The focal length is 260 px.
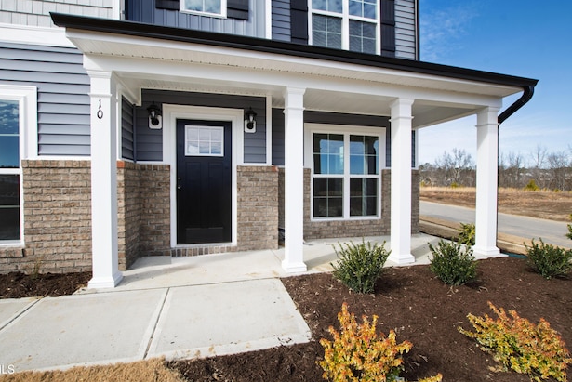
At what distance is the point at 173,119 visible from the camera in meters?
4.27

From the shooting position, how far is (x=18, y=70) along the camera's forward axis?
3269 mm

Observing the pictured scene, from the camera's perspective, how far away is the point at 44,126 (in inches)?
132

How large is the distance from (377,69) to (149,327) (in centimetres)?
383

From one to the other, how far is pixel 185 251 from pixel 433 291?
3511 mm

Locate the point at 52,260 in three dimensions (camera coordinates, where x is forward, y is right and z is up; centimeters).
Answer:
(340, -305, -91)

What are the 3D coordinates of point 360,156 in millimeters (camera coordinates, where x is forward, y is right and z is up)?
(5850, 1645, 763)

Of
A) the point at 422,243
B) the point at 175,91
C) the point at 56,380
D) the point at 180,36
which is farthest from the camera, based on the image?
the point at 422,243

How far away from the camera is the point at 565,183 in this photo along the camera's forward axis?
2172 centimetres

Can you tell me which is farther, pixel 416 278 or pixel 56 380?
pixel 416 278

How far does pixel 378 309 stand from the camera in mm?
2615

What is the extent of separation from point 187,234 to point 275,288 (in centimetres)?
209

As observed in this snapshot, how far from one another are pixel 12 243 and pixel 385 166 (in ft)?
21.0

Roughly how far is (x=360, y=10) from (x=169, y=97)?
4.15 metres

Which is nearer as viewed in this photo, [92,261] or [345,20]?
[92,261]

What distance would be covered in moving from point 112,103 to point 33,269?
240cm

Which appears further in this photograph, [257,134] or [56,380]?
[257,134]

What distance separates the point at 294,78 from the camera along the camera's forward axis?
344cm

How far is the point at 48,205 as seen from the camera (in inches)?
133

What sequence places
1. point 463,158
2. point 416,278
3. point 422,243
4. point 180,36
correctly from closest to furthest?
point 180,36
point 416,278
point 422,243
point 463,158

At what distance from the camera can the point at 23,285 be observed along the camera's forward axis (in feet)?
9.98

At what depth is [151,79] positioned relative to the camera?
3.33 metres

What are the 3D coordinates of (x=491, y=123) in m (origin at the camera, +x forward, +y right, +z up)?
(4.29, 3.31, 1.10)
